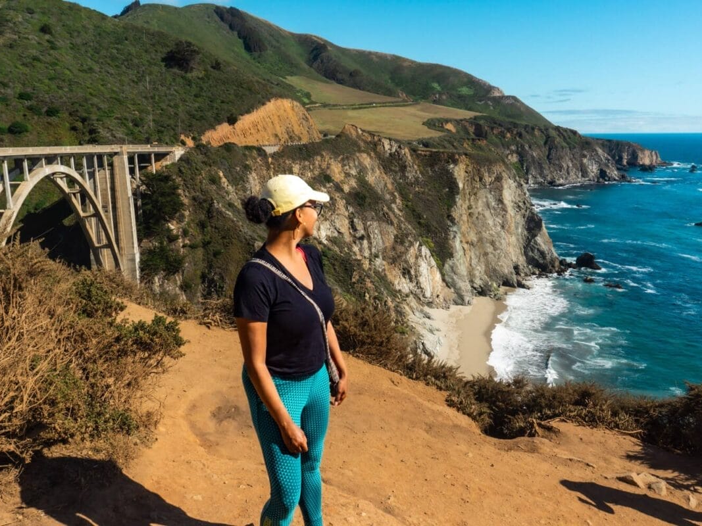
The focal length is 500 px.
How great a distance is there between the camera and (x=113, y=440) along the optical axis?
178 inches

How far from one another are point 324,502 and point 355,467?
57.0 inches

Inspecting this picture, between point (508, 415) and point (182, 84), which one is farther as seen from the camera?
point (182, 84)

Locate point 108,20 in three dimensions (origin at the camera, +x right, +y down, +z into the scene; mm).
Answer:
(-23441, -23559, 48304)

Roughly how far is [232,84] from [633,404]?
151ft

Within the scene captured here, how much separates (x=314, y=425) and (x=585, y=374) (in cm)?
2822

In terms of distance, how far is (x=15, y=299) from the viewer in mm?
4808

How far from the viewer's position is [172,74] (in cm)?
4495

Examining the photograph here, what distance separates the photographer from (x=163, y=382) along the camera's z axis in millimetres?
6889

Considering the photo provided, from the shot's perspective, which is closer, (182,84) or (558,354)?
(558,354)

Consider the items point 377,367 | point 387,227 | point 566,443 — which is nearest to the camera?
point 566,443

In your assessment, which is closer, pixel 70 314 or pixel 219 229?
pixel 70 314

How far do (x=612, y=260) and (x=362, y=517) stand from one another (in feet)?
180

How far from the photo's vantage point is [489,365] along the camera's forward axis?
93.0 feet

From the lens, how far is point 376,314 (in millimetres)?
10345

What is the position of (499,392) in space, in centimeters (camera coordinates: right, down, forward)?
(268, 234, 888)

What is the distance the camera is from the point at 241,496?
438cm

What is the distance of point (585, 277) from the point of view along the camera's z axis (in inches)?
1814

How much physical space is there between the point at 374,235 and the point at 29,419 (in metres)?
34.8

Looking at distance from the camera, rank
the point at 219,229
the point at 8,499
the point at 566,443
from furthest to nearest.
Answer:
the point at 219,229 → the point at 566,443 → the point at 8,499

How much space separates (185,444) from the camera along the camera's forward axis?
5350mm

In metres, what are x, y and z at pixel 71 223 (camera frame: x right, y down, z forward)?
(-15.44, -2.17, 27.58)

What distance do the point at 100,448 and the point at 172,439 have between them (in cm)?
104
